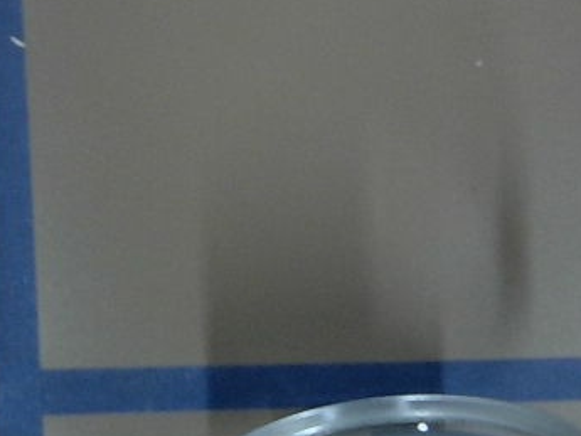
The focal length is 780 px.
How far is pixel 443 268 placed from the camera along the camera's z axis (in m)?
0.178

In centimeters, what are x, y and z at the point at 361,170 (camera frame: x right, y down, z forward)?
(1.6, -1.1, 17.4)

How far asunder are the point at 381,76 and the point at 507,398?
0.080 metres

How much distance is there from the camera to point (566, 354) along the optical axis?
18.2cm

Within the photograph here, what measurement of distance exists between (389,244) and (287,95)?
0.041 metres

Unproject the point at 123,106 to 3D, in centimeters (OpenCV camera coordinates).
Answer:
(-3.6, -2.4, 16.9)

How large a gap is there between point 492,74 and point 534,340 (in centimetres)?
6.2

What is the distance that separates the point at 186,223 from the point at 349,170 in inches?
1.49

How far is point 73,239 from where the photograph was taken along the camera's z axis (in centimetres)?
17.1

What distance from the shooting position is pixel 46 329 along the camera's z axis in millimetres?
172

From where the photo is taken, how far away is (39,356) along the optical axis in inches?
6.79

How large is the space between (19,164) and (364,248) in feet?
0.253

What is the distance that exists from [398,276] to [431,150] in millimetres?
30

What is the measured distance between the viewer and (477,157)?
17.6cm

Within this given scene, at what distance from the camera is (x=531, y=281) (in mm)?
180

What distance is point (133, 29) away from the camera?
0.549 feet

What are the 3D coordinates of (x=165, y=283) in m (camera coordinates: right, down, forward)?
(-0.027, 0.014, 0.173)

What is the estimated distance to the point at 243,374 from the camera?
0.578 feet
